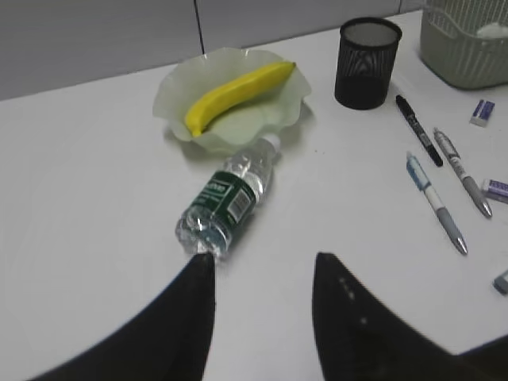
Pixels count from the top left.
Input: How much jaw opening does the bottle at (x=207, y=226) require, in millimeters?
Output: 55 mm
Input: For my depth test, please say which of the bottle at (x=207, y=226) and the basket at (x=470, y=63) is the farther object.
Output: The basket
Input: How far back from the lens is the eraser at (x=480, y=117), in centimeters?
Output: 52.2 cm
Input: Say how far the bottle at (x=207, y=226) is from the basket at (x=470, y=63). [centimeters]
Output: 42.3 cm
